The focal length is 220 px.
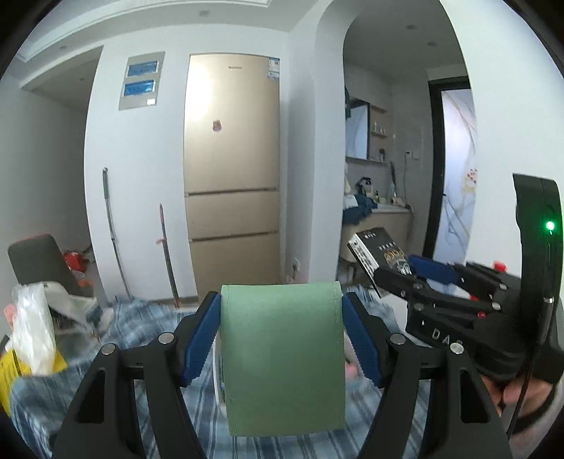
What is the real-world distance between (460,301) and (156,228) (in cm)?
172.7

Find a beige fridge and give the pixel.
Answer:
(231, 176)

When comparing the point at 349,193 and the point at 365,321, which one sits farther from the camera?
the point at 349,193

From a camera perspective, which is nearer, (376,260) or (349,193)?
(376,260)

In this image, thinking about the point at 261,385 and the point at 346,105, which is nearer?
the point at 261,385

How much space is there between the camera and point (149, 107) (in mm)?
1164

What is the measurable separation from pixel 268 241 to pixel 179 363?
1195 mm

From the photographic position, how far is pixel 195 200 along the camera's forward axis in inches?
41.46

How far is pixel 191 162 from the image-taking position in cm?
98.8

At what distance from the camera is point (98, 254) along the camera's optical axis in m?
1.302

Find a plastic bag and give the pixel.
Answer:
(31, 325)

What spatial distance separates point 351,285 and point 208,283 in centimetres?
145.0

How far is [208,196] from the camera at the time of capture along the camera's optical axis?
1.069 metres

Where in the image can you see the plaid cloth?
(116,339)

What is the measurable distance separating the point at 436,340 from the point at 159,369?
12.9cm

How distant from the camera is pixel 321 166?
132.6 cm

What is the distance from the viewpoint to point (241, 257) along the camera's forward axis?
4.025 feet

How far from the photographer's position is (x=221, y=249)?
3.846 ft

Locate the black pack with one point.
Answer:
(379, 252)

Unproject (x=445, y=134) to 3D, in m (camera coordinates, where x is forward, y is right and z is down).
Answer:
(1.386, 1.491, -0.948)

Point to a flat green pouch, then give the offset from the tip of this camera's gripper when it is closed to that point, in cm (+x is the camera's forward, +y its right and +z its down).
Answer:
(283,356), offset (-2.9, 0.1, 2.7)

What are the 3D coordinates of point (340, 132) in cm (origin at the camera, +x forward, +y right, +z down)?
(129.7, 39.4, -70.9)
